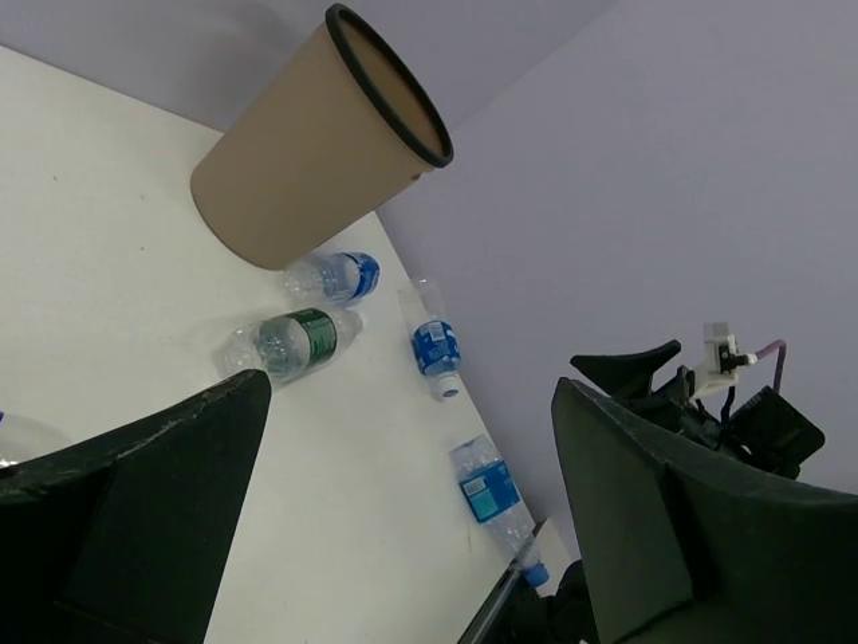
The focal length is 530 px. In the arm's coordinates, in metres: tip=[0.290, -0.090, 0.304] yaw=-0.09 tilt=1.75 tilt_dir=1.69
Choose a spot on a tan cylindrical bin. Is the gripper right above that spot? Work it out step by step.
Tan cylindrical bin: pixel (343, 128)
Going straight down, the gripper lands: left of the picture
Gap right in the picture ≈ -0.025 m, ignoring height (the point only appears right of the landing spot because of the viewpoint)
Gap up in the picture ≈ 0.405 m
Picture right, in the arm's axes = (cos(yaw), sin(yaw)) = (cos(-0.09), sin(-0.09)) = (0.996, -0.090)
Picture up, in the arm's axes = (-sin(yaw), cos(yaw)) = (0.090, 0.996)
Move = gap right · picture right + gap up · picture up = -0.025 · (0.996, -0.090) + 0.405 · (0.090, 0.996) = (0.012, 0.406) m
New position = tip + move = (0.290, -0.090) + (0.012, 0.406) = (0.302, 0.316) m
Length of the move = √(0.012² + 0.406²) = 0.406 m
Lined up (within 0.02 m)? 0.406 ≥ 0.02, so no
